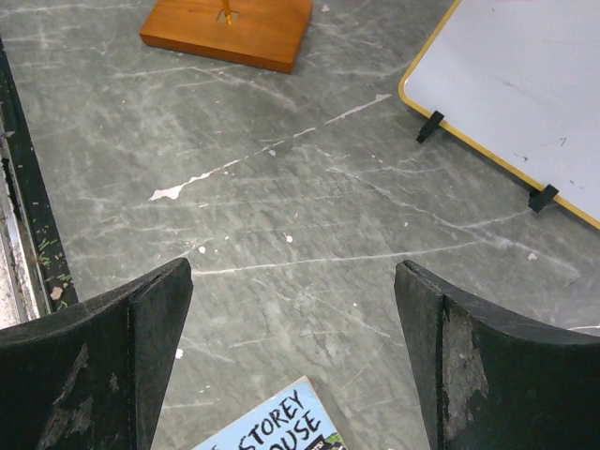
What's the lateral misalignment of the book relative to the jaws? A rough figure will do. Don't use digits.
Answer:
Nine millimetres left
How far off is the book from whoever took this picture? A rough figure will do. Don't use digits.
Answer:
Three hundred fifteen millimetres
